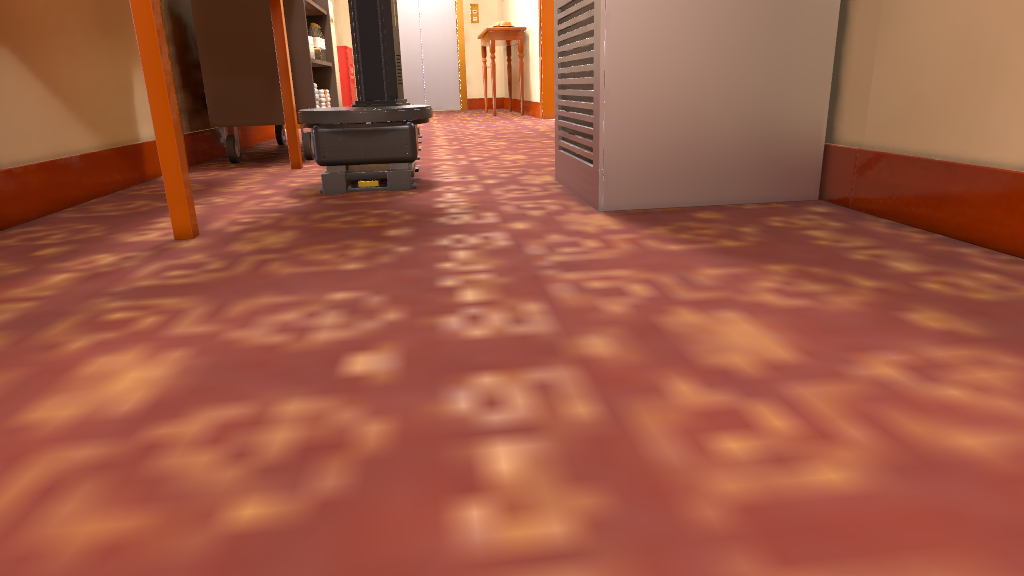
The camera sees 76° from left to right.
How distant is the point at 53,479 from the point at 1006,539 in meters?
0.711

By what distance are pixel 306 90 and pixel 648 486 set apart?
8.651 feet

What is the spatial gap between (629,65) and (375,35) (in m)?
0.983

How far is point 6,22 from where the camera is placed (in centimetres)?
163.5

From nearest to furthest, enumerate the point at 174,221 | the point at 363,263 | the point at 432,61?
the point at 363,263 < the point at 174,221 < the point at 432,61

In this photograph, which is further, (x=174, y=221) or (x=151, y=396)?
(x=174, y=221)

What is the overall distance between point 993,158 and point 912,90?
0.817ft

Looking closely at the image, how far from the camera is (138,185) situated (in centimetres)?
225.5

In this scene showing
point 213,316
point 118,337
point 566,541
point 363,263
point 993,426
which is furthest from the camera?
point 363,263

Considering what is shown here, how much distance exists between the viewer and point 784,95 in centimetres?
152.8

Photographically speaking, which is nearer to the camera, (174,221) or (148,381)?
(148,381)

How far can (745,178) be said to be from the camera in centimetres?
157.6

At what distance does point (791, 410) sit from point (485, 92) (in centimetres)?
694.5

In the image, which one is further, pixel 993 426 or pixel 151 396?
pixel 151 396

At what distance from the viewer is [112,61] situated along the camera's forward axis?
2174 mm

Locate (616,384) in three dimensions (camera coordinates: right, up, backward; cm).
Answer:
(10.7, -9.9, -67.0)

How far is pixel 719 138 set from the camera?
154.0 cm

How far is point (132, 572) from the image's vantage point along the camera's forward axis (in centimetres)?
42.7

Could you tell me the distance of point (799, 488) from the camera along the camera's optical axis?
493 mm

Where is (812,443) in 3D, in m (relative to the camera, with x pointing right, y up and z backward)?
(0.255, -0.132, -0.552)

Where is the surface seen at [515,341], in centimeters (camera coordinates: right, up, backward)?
(0.4, -6.5, -79.0)

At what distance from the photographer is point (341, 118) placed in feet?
6.190

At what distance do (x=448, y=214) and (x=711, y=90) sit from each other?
0.679 meters
